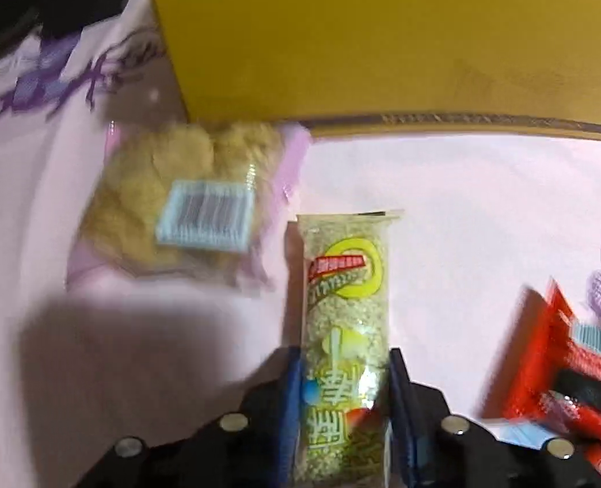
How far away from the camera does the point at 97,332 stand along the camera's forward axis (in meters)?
0.13

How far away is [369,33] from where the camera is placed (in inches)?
4.50

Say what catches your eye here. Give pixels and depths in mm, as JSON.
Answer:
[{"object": "yellow box", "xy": [400, 17], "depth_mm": 108}]

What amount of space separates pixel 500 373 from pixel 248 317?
0.343 ft

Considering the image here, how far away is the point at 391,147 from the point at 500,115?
0.06 m

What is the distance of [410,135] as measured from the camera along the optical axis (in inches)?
6.81

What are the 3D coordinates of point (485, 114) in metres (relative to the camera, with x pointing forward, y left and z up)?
(0.158, -0.093, 0.069)

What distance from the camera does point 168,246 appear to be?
0.372 feet

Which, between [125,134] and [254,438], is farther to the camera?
[125,134]

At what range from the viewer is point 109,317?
13.5 centimetres

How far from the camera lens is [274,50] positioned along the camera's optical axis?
11.9 cm

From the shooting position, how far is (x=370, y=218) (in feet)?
0.43

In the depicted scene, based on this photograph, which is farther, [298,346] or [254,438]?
[298,346]

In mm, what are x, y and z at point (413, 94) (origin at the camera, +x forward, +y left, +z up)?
(145, -49, 69)

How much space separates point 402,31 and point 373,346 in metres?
0.12

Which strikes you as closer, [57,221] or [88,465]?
[88,465]

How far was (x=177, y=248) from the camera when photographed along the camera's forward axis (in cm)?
11.4

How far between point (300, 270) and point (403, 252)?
4.4cm
